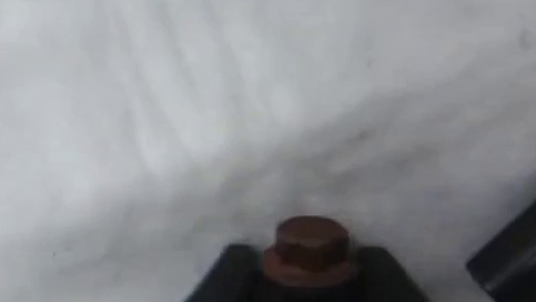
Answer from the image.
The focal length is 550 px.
Q: How wide is the rusty bolt, for grasping purposes in metres?
A: 0.017 m.
